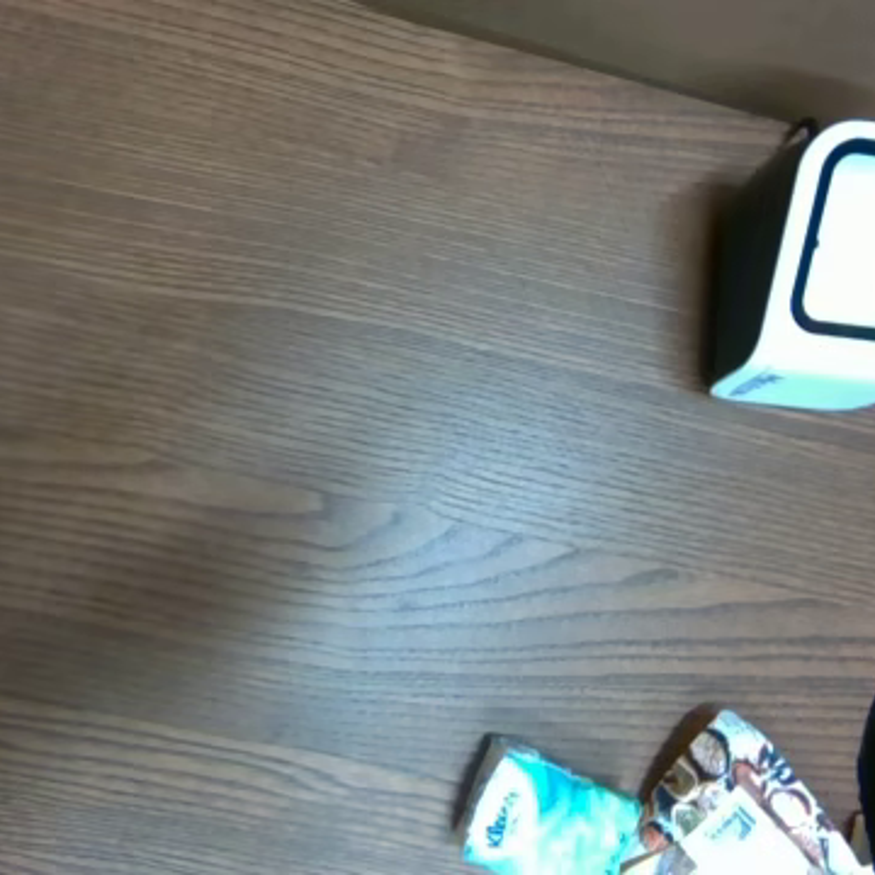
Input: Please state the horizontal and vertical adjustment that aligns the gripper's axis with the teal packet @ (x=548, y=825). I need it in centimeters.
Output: 8.2 centimeters to the right, then 24.6 centimeters down
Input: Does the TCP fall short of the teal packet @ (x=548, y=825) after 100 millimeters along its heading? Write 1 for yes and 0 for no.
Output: 1
